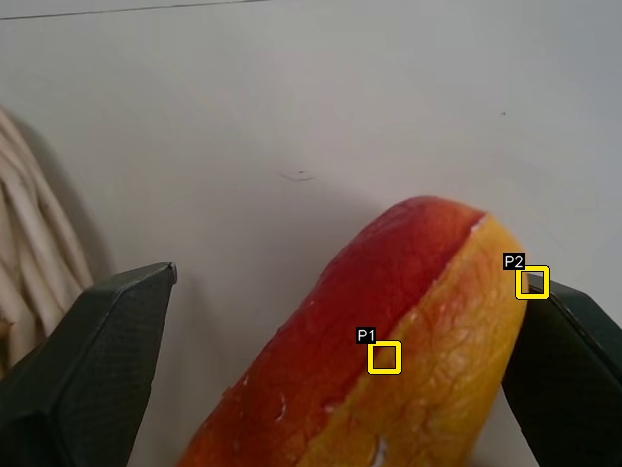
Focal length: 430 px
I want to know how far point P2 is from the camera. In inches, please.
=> 3.3 in.
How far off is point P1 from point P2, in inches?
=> 1.5 in.
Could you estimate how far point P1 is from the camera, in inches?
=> 2.4 in.
